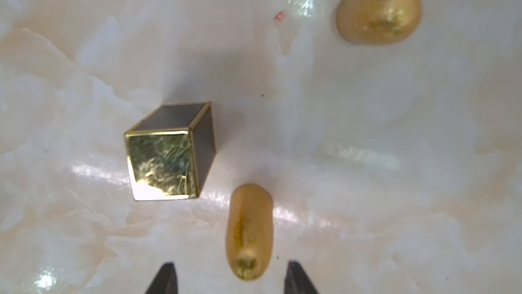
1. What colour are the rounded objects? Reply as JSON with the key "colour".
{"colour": "gold"}
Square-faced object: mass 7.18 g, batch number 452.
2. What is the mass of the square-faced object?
The square-faced object has a mass of 7.18 g.
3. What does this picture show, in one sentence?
A boxy object with a shiny face and two rounded objects rest on a glossy, marble-patterned surface, with the dark tips of a gripper at the bottom edge.
4. Check the distance from my fingertips to the rounded gold cap near (249,232).
0.8 inches
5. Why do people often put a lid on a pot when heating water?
A lid keeps heat and steam in, so the water boils sooner.
6. By how much should the gripper move forward to bring its tips level with the square gold-and-black cap near (170,152)?
0.9 inches
7. What's the lateral misalignment of the square gold-and-black cap near (170,152) relative to the jaws?
left 0.8 inches
